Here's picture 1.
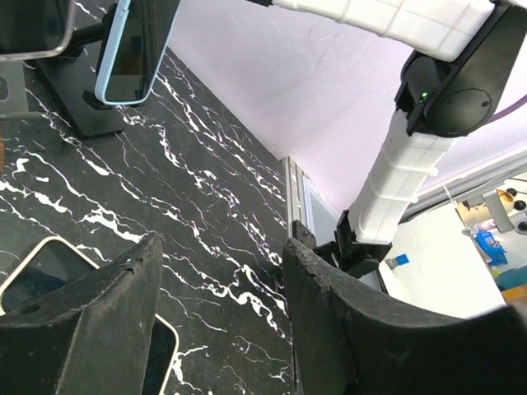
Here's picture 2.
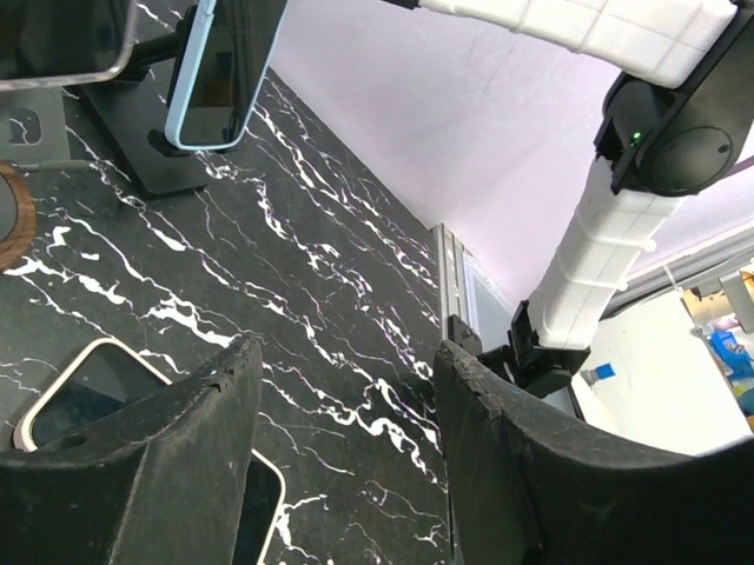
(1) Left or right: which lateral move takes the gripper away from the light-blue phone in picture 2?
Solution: right
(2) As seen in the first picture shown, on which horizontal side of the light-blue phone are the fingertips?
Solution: right
